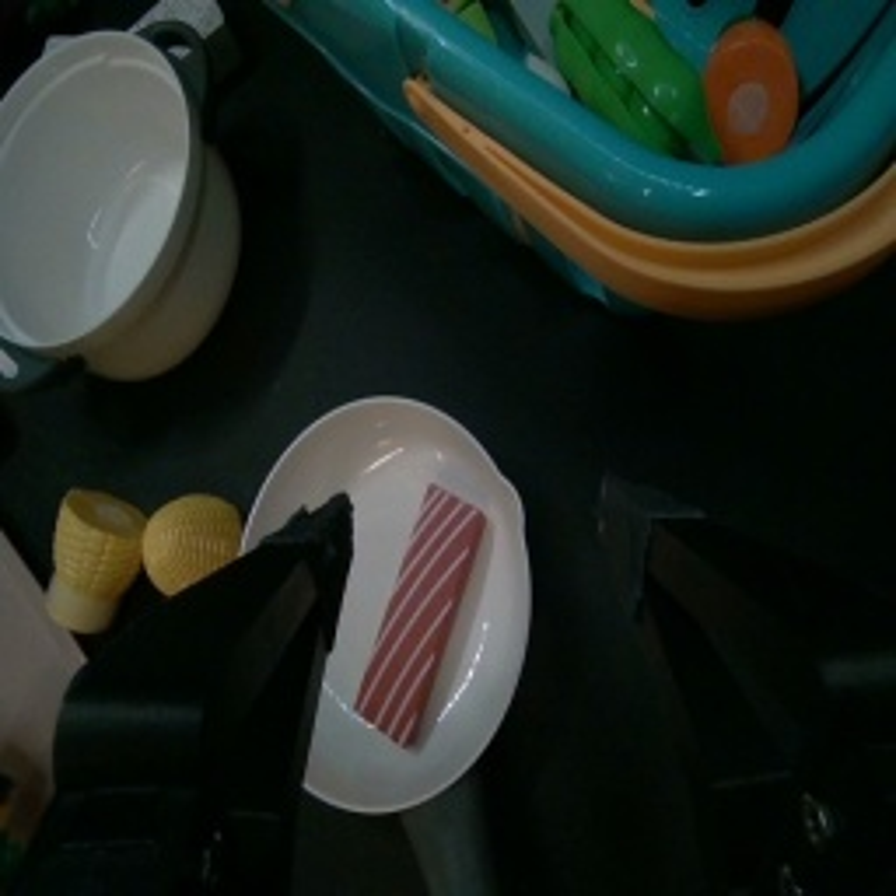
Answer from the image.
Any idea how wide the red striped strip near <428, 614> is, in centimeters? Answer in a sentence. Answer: From the image, the width of the red striped strip near <428, 614> is estimated at 2.2 cm.
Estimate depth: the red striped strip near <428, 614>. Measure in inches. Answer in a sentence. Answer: From the viewpoint of this photo, the red striped strip near <428, 614> is 7.6 in away.
